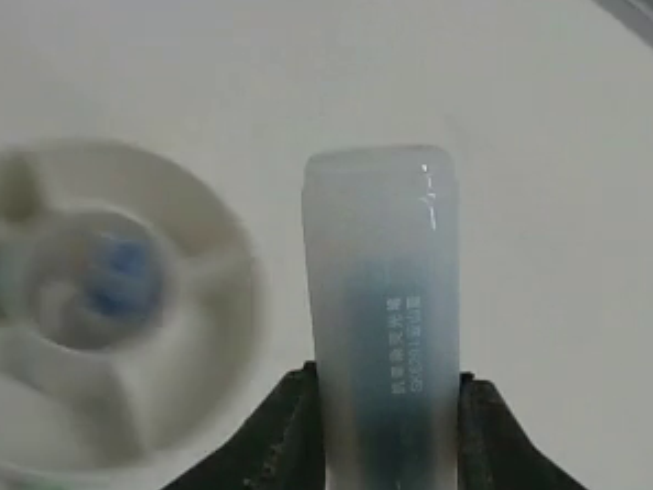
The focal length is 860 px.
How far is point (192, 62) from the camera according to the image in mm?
525

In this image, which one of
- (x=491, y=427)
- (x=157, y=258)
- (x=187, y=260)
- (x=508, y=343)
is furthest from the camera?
(x=508, y=343)

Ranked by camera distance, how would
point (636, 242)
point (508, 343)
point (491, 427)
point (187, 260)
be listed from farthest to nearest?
point (636, 242)
point (508, 343)
point (187, 260)
point (491, 427)

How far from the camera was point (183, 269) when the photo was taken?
397mm

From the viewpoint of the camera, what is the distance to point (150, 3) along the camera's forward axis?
53.2 cm

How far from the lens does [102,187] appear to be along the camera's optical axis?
42.3 centimetres

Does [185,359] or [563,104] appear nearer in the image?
[185,359]

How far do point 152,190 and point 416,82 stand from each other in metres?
0.222

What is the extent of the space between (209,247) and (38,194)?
8.7 cm

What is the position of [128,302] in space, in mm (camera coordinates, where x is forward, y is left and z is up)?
(358, 79, -23)

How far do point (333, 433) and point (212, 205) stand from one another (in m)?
0.285

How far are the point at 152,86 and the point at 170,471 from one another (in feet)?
0.714

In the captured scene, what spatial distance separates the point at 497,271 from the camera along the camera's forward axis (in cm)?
53.4

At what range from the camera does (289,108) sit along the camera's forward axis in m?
0.533

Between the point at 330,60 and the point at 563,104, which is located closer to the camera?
the point at 330,60

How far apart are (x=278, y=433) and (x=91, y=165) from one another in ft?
1.062

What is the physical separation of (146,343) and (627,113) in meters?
0.407

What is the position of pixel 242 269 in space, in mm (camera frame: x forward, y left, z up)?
(430, 40, -12)

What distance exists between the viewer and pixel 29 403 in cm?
41.6

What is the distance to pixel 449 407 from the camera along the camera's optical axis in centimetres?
13.7

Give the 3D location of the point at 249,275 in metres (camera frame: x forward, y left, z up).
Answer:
(0.438, 0.037, -0.016)

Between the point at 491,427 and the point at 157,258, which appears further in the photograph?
the point at 157,258

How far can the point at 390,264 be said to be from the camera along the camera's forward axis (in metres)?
0.130
